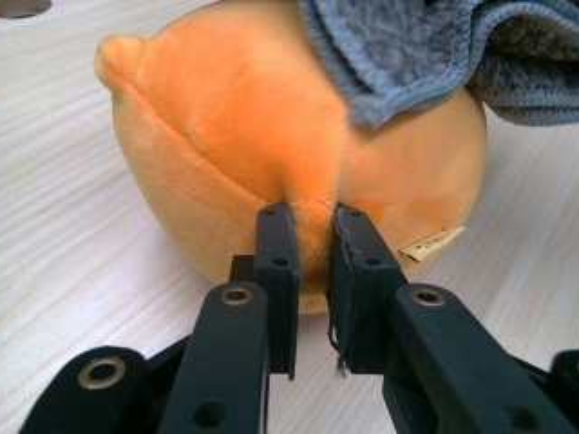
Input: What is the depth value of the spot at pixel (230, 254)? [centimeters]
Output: That's 11.0 cm.
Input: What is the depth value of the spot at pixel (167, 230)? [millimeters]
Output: About 130 mm.
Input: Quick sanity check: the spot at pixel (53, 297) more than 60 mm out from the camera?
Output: Yes.
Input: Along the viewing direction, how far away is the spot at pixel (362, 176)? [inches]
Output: 3.8 in, roughly.
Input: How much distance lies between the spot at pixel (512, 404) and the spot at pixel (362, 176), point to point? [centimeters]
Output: Straight line: 5.9 cm.
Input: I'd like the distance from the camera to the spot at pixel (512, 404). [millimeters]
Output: The depth is 48 mm.
